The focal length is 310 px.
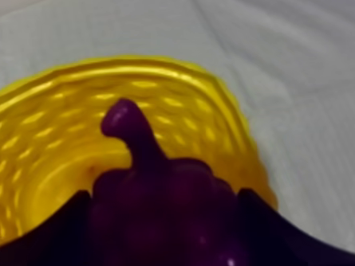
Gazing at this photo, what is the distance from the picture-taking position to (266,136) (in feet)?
0.886

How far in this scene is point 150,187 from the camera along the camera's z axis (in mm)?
102

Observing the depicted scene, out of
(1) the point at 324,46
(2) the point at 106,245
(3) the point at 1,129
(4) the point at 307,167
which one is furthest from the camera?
(1) the point at 324,46

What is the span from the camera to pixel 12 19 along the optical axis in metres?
0.292

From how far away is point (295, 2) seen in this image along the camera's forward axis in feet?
1.102

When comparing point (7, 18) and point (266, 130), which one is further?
point (7, 18)

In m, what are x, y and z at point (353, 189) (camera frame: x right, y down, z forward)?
(0.169, 0.055, 0.259)

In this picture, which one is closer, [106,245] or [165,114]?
[106,245]

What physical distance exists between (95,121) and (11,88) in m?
0.074

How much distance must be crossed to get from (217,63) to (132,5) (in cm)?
11.2

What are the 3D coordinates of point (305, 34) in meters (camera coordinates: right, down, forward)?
(0.146, -0.112, 0.319)

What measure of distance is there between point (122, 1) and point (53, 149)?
18.0 centimetres

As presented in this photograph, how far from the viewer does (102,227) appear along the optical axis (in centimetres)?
10.2

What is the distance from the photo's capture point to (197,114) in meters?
0.196

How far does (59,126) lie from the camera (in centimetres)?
20.6

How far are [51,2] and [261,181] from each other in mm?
289

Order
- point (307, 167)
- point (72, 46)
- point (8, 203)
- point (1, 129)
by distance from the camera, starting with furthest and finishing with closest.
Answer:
point (72, 46) → point (307, 167) → point (8, 203) → point (1, 129)

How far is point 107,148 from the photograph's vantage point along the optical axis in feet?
0.809

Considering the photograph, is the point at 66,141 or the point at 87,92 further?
the point at 66,141

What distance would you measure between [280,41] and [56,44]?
0.767ft

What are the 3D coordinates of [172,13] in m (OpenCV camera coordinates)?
(-0.006, -0.125, 0.309)

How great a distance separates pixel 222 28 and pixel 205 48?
0.034m

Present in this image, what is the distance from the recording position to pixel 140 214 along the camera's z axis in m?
0.099
